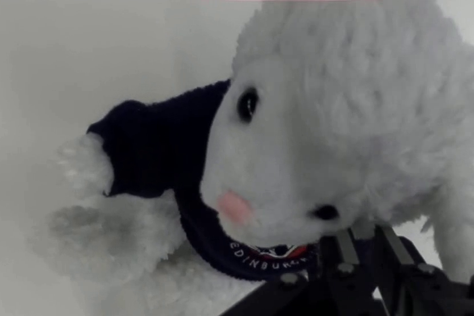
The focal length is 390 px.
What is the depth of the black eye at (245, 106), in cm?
13.4
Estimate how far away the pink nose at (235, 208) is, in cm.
14.8
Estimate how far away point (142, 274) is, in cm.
30.5
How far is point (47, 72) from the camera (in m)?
0.264
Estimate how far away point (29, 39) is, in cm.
25.8
